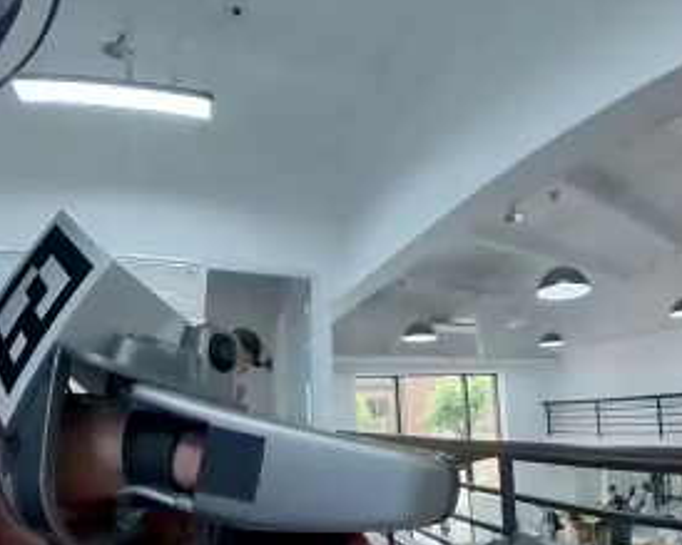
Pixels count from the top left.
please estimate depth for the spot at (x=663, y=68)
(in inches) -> Around 32.2 in.
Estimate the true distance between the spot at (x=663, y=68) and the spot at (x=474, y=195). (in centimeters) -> 94.7 cm
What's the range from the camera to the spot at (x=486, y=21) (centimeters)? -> About 195.5 cm.
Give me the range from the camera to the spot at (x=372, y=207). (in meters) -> Looks like 2.967 m.
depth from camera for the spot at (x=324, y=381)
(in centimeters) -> The camera is 318.5 cm from the spot at (x=324, y=381).
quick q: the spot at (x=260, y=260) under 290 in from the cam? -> yes
